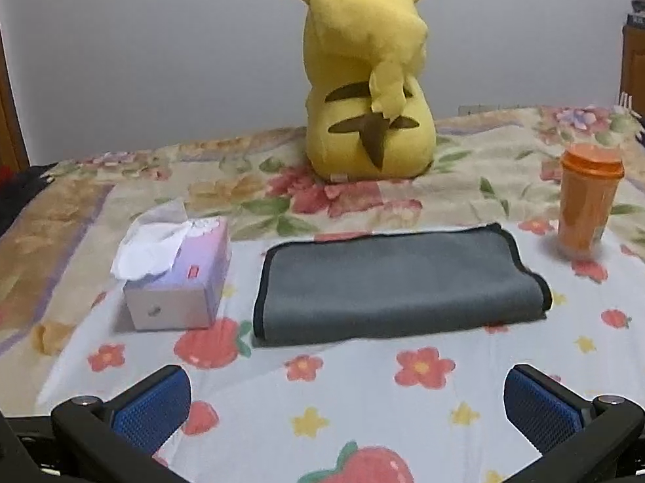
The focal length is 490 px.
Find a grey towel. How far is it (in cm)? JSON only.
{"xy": [399, 285], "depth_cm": 51.7}
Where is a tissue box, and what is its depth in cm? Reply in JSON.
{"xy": [176, 272], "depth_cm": 47.3}
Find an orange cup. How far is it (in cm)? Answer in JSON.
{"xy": [589, 207], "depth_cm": 52.8}
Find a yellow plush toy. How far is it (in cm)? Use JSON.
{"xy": [370, 92], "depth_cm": 75.7}
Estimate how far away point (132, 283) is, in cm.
45.5
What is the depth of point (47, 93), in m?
1.589
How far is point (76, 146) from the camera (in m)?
1.721
